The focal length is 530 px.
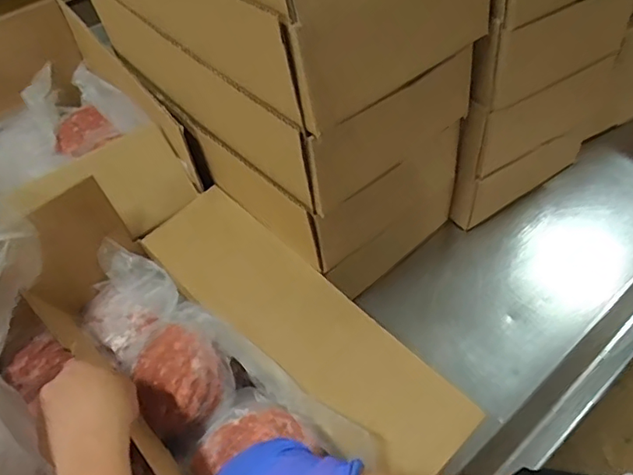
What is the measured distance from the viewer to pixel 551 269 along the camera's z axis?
693 millimetres

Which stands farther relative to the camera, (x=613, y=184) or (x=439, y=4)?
(x=613, y=184)

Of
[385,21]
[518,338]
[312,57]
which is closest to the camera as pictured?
[312,57]

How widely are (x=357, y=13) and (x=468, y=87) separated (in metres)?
0.186

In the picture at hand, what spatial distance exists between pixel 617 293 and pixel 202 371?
53.4 centimetres

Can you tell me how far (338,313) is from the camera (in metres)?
0.532

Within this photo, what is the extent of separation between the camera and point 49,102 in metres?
0.838

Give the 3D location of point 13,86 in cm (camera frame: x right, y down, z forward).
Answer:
(-46.0, -22.9, 82.2)

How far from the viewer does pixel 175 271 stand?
1.892 ft

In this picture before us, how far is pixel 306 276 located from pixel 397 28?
25.7 cm

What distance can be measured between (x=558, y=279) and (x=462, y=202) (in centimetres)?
16.5

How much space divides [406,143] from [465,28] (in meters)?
0.115

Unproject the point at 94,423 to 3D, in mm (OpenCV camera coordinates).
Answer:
(-156, 131, 382)

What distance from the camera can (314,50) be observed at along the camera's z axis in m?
0.376

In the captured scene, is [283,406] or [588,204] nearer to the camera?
[283,406]

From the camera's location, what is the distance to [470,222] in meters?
0.685

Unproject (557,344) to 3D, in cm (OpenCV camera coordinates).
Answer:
(27.7, 12.3, 60.4)

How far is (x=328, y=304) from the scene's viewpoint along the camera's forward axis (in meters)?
0.538

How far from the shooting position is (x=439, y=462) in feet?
1.439

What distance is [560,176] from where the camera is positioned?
751 millimetres

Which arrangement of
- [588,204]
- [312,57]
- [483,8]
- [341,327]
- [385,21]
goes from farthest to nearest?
[588,204] → [341,327] → [483,8] → [385,21] → [312,57]

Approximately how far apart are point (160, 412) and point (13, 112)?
0.591 m
